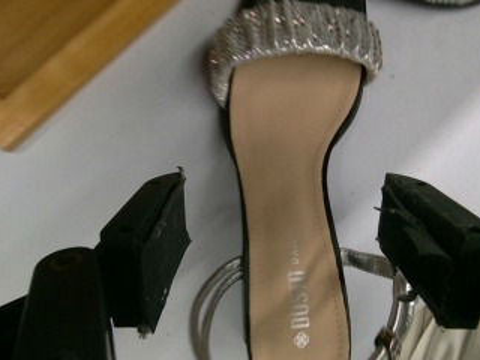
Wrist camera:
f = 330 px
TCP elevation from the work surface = 3.7 in.
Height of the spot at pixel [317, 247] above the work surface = 1.8 in.
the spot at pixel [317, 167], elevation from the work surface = 1.2 in.
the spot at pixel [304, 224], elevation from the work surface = 1.7 in.
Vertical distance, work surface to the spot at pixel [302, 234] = 1.7 in.
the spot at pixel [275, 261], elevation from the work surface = 1.9 in.
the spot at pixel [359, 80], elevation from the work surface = 0.8 in.
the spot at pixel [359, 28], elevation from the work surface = 1.6 in.
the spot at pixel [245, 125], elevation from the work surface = 0.8 in.
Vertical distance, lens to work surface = 8.1 in.
